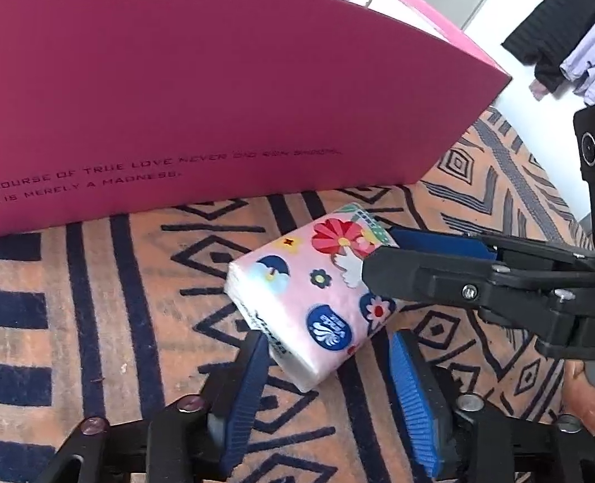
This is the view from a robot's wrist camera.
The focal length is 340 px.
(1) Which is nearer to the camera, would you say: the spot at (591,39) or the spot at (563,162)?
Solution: spot at (591,39)
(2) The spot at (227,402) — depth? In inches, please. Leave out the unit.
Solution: 3.1
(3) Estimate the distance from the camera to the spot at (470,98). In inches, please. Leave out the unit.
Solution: 6.5
